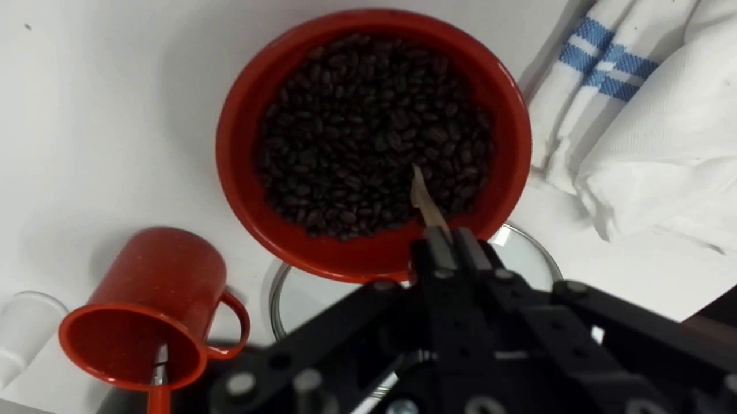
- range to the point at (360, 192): 27 cm
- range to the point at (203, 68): 25 cm
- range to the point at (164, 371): 30 cm
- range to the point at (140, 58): 25 cm
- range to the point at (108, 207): 31 cm
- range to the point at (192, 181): 29 cm
